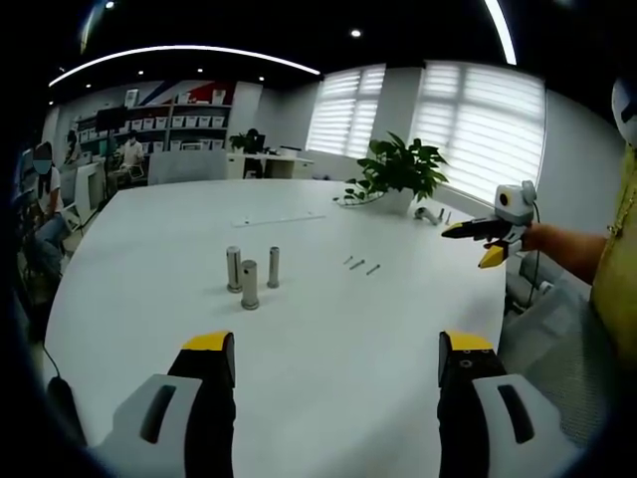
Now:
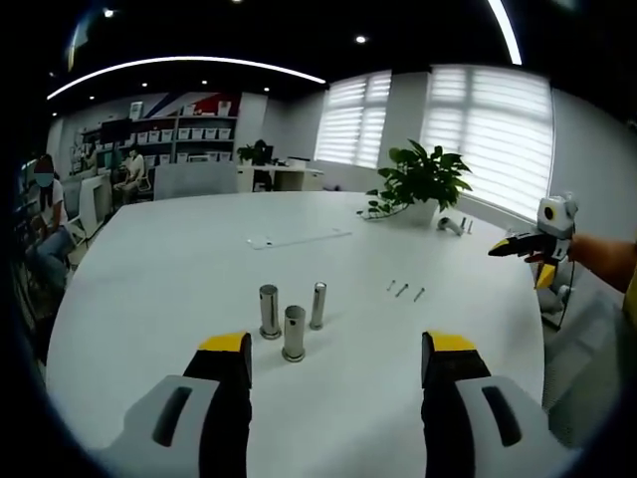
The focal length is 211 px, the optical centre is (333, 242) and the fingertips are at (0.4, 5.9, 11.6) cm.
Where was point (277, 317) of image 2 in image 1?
[239, 274]
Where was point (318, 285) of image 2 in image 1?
[273, 248]
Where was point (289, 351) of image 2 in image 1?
[245, 300]
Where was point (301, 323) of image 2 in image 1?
[253, 274]
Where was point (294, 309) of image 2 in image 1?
[248, 261]
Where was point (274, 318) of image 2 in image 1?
[237, 275]
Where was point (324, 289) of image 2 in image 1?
[278, 252]
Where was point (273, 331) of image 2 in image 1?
[236, 285]
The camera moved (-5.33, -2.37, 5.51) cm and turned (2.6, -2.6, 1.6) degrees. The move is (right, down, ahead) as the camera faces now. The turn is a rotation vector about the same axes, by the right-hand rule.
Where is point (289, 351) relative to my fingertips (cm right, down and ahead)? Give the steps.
Match in image 1: (245, 300)
Lens distortion: too large to triangulate
Estimated depth ≈ 19.1 cm
Right of the camera ≈ -4.6 cm
Down from the camera ≈ 11.0 cm
From the fingertips = (right, down, depth) - fingertips = (-4.6, 11.0, 19.1) - (0.4, 5.9, 11.6) = (-5.0, 5.1, 7.5) cm
If I closed now, would that point be between the fingertips? no
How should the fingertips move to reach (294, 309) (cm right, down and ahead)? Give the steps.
Match in image 1: (248, 261)
Lens distortion: small
With the camera's turn undone = (248, 261) rotated by (-2.6, 2.6, -1.6) degrees = (259, 273)
Parallax in y = 273 - 309 = -36 px
Pixels from centre = 273 - 242 = 31 px
Depth = (focal length × move down - pixels from centre × move ahead) / parallax = (211 × (-2.37) - 31 × 5.51) / (-36) = (-500.07 - 170.81) / (-36) = -670.88 / (-36) = 18.6 cm
Right of the camera ≈ -3.7 cm
Down from the camera ≈ 6.1 cm
From the fingertips = (right, down, depth) - fingertips = (-3.7, 6.1, 18.6) - (0.4, 5.9, 11.6) = (-4.1, 0.2, 7.0) cm
If I closed now, would that point be between the fingertips? no
